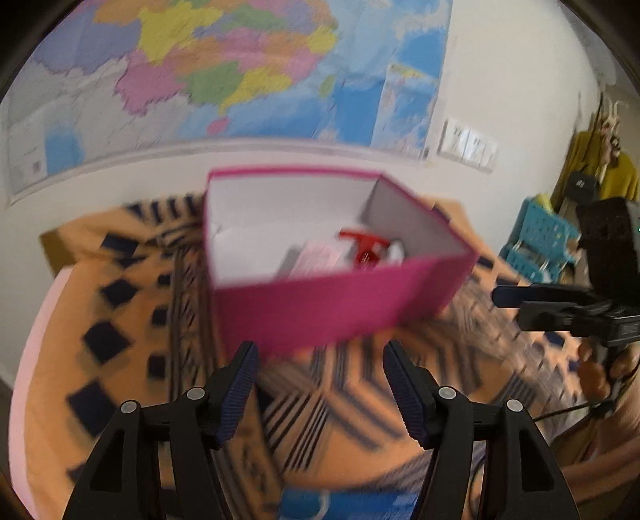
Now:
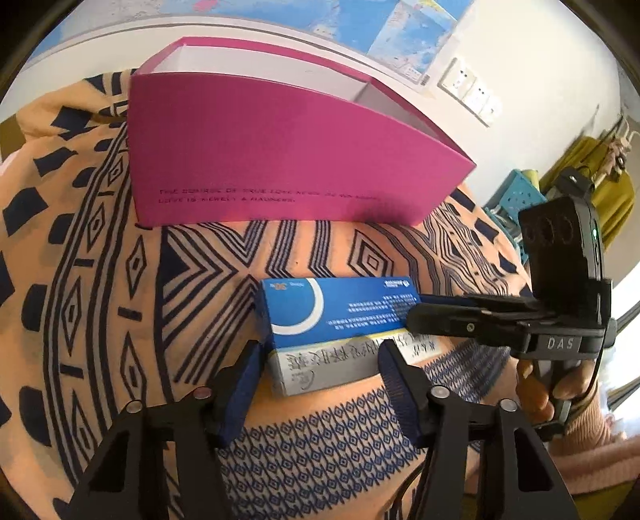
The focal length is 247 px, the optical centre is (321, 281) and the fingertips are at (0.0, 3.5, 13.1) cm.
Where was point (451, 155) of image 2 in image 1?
[460, 259]
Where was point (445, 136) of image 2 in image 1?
[453, 229]
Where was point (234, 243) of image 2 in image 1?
[305, 374]
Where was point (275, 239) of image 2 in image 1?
[333, 365]
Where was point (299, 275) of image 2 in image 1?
[355, 387]
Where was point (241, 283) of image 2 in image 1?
[316, 402]
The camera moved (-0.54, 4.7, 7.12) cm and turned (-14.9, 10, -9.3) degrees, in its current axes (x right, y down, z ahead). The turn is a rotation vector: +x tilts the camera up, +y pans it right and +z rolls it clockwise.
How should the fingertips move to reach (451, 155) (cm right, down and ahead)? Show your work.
In image 1: (460, 259)
Lens distortion: too large to triangulate
Depth by eye ≈ 17.6 cm
Right of the camera ≈ 11.5 cm
Down from the camera ≈ -11.2 cm
From the fingertips = (right, down, depth) − fingertips = (11.5, -11.2, 17.6) − (0.0, 3.5, 13.1) = (11.5, -14.7, 4.5) cm
Would closing now pinch that exact spot? no
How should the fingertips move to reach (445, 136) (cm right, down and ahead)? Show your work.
In image 1: (453, 229)
Lens distortion: too large to triangulate
Depth by eye ≈ 22.0 cm
Right of the camera ≈ 14.3 cm
Down from the camera ≈ -16.7 cm
From the fingertips = (right, down, depth) − fingertips = (14.3, -16.7, 22.0) − (0.0, 3.5, 13.1) = (14.3, -20.2, 8.9) cm
Would closing now pinch that exact spot? no
